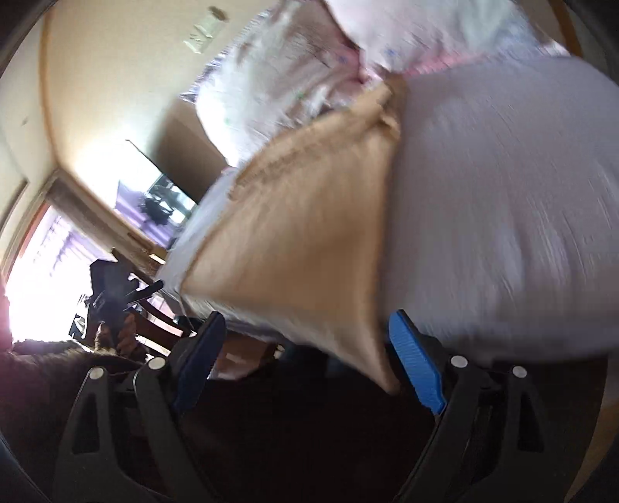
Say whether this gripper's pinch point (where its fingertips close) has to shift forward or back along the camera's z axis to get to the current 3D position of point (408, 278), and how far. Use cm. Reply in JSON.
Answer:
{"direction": "forward", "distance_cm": 4.3}

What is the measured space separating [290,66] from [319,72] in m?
0.066

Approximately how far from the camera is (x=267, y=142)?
571 millimetres

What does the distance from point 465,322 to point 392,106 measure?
1.002 ft

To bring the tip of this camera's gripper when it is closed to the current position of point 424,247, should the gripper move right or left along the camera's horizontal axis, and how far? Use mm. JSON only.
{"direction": "right", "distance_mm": 92}

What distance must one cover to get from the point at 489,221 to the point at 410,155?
0.432 ft

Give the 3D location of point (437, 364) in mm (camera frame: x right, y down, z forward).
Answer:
(47, 41, 70)

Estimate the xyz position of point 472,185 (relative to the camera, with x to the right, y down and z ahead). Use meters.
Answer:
(0.148, -0.061, 0.171)

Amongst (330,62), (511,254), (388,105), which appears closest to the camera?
(511,254)

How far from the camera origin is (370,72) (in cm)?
37.1

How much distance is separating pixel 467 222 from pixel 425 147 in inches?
4.81

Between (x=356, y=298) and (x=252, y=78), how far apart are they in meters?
0.550

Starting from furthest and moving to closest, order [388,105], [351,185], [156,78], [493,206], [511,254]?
[156,78] > [388,105] > [351,185] > [493,206] > [511,254]

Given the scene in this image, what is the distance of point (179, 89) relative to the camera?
2.152 ft

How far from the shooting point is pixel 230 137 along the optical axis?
0.604 meters

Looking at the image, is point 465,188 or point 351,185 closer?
point 465,188

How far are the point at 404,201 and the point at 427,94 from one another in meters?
0.235

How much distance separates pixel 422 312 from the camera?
0.151m

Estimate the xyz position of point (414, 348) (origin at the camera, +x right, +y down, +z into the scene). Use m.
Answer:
(0.043, 0.038, 0.084)

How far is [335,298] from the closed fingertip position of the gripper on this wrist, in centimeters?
5.6

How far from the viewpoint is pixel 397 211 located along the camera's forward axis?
214mm

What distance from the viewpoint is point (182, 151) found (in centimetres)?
96.8

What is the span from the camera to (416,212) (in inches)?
7.81

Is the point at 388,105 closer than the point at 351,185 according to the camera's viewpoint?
No

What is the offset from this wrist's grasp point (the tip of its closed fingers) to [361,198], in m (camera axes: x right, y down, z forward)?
(0.050, -0.090, 0.094)

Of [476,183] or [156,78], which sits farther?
[156,78]

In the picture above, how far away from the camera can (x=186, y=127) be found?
0.830 metres
